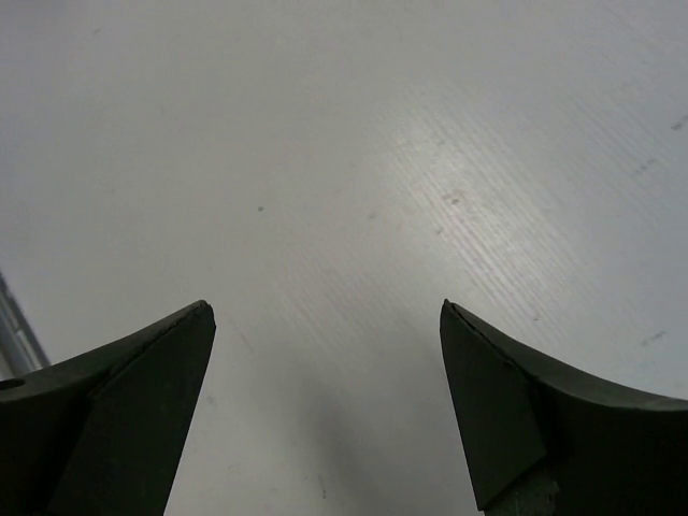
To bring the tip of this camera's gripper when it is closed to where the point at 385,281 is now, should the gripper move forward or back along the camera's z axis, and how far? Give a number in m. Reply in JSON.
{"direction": "forward", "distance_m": 0.138}

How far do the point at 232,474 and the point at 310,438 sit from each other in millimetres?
67

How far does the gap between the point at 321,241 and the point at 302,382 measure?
100 mm

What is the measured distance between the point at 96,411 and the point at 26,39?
1.496 feet

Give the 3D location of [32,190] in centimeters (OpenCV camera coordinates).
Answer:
(-27.7, -6.5, 37.0)

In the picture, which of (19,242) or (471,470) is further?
(19,242)

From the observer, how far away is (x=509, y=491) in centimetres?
8.9

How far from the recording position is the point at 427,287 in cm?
28.0

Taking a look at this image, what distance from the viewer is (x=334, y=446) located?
288mm

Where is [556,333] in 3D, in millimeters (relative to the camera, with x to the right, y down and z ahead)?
(131, 43, 259)

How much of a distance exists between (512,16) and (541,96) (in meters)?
0.06

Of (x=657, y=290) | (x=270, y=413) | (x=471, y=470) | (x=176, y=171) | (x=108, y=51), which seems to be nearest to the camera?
(x=471, y=470)

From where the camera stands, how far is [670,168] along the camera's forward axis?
250mm

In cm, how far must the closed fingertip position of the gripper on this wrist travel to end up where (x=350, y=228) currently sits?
15.3

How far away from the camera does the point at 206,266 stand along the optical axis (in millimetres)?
321

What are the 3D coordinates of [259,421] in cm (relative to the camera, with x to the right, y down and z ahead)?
(-6.1, 11.3, 30.2)

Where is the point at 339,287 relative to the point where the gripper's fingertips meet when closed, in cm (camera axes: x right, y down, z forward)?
(0.3, 0.0, 14.6)

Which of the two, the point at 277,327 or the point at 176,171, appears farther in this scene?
the point at 176,171

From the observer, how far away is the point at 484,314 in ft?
0.89

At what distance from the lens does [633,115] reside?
0.844ft

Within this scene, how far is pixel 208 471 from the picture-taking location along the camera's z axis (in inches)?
12.18

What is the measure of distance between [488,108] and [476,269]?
4.25 inches

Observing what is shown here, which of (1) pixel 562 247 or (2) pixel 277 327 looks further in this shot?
(2) pixel 277 327

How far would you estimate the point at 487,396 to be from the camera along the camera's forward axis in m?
0.10

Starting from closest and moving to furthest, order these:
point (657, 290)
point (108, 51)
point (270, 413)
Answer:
point (657, 290) < point (270, 413) < point (108, 51)

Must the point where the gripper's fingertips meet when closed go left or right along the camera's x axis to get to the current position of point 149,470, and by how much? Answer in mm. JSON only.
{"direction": "left", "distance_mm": 41}

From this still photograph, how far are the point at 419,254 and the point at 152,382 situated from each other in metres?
0.21
